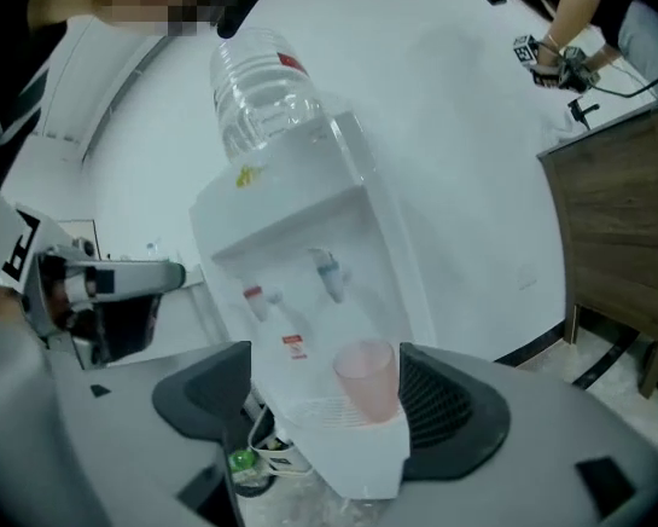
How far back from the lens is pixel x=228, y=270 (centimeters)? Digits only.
27.2
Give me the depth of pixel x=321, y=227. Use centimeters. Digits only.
23.6
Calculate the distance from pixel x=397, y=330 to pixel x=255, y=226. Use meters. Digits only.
0.234
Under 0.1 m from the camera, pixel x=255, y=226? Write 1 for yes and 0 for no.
0
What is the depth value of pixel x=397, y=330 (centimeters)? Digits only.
23.5
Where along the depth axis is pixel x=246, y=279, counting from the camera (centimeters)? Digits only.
27.7
